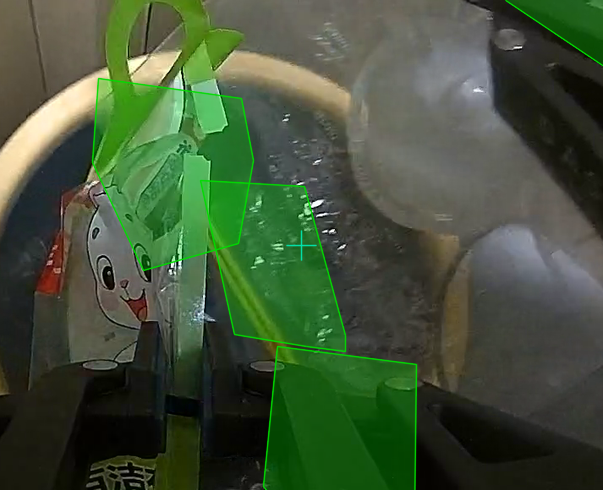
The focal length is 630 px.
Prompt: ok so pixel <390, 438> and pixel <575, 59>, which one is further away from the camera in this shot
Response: Pixel <575, 59>

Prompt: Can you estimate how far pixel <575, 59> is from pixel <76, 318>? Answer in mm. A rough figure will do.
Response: Approx. 135 millimeters

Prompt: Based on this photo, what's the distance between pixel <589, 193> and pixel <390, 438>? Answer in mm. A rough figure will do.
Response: Approx. 56 millimeters

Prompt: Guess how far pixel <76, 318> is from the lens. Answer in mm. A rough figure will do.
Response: Approx. 158 millimeters

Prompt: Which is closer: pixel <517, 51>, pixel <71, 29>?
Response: Pixel <517, 51>

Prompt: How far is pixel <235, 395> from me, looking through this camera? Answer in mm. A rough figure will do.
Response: Approx. 105 millimeters

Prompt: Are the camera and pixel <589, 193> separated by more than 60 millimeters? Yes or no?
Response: Yes

